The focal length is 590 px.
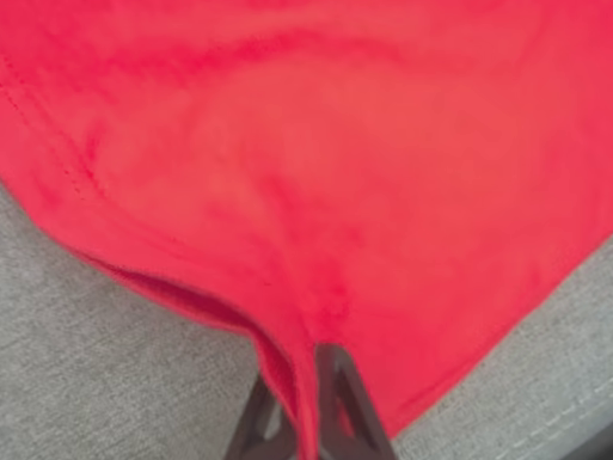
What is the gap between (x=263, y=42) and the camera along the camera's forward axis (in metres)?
0.156

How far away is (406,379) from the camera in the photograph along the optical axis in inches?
5.65

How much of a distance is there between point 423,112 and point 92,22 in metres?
0.085

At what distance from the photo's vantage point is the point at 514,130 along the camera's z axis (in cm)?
16.3

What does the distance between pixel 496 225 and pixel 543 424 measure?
0.188 feet

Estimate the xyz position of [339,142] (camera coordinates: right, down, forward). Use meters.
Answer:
(0.009, -0.022, 0.153)

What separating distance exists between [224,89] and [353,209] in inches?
1.72

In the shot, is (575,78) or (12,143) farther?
(575,78)

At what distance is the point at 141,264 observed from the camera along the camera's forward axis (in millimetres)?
132

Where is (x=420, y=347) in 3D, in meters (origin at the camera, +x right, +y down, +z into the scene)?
(0.029, 0.030, 0.146)

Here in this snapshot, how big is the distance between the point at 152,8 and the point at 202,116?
0.097ft

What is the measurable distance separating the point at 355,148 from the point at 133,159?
5.5cm

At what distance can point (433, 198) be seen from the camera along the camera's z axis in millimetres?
155

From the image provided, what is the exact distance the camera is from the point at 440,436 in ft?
0.490

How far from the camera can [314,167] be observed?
0.151 meters

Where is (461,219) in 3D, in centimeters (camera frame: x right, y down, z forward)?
(4.1, -0.3, 15.5)

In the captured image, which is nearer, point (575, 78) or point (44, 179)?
point (44, 179)

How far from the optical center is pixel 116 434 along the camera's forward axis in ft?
0.461

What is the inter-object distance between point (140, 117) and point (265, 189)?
0.113ft

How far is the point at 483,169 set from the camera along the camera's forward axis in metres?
0.159
